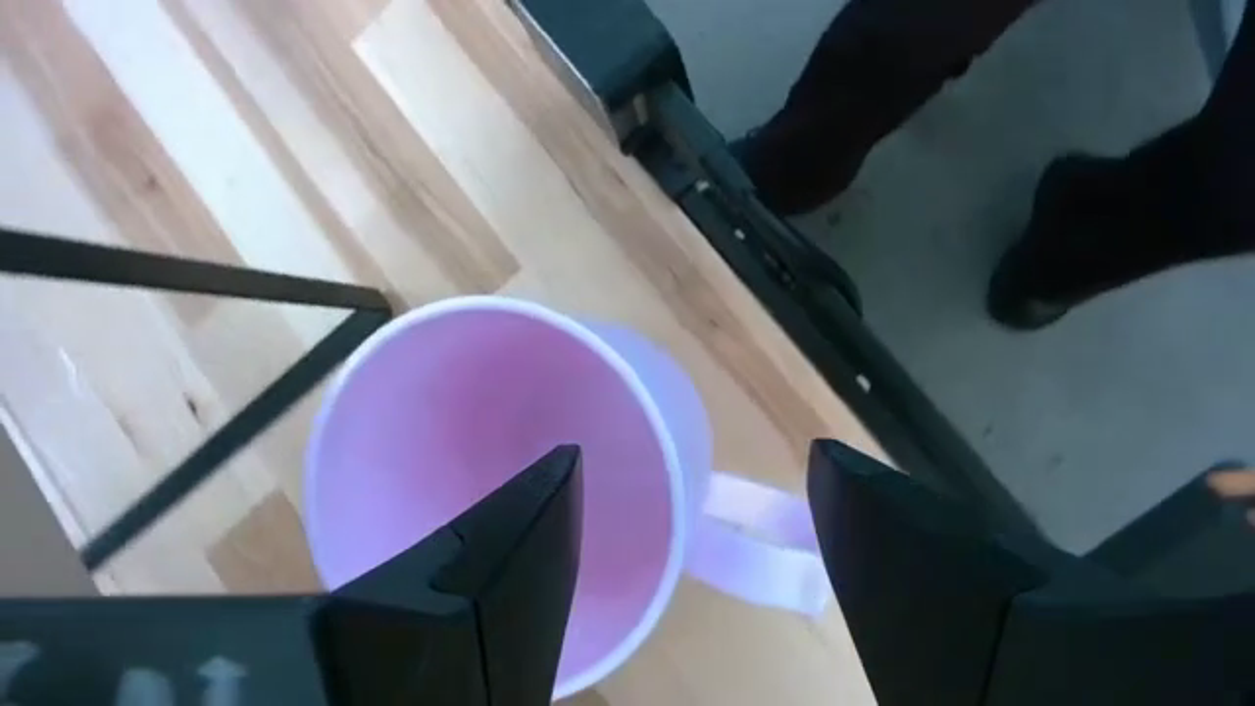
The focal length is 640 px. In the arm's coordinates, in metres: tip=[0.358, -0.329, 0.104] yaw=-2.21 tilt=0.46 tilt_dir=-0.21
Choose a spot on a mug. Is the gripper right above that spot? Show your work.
Mug: pixel (485, 381)
Where the gripper would land: (729, 437)
Offset right in the image ≈ -0.065 m
Offset up in the image ≈ 0.017 m
Image right, in the arm's axes = (cos(yaw), sin(yaw)) = (cos(-2.21), sin(-2.21)) = (-0.597, -0.803)
Image up, in the arm's axes = (-sin(yaw), cos(yaw)) = (0.803, -0.597)
Move = offset right * image right + offset up * image up = -0.065 * (-0.597, -0.803) + 0.017 * (0.803, -0.597) = (0.052, 0.042) m
New position = tip + move = (0.358, -0.329) + (0.052, 0.042) = (0.410, -0.287) m
Distance to move = sqrt(0.052^2 + 0.042^2) = 0.067 m
Lined up (within 0.02 m)? 0.067 >= 0.02, so no
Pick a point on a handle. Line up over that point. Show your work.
Handle: pixel (755, 557)
Where the gripper would land: (729, 437)
Offset right in the image ≈ 0.010 m
Offset up in the image ≈ -0.020 m
Image right, in the arm's axes = (cos(yaw), sin(yaw)) = (cos(-2.21), sin(-2.21)) = (-0.597, -0.803)
Image up, in the arm's axes = (-sin(yaw), cos(yaw)) = (0.803, -0.597)
Move = offset right * image right + offset up * image up = 0.010 * (-0.597, -0.803) + (-0.020) * (0.803, -0.597) = (-0.022, 0.004) m
New position = tip + move = (0.358, -0.329) + (-0.022, 0.004) = (0.336, -0.325) m
Distance to move = sqrt((-0.022)^2 + 0.004^2) = 0.022 m
Lined up before moving (within 0.02 m)? 0.022 >= 0.02, so no
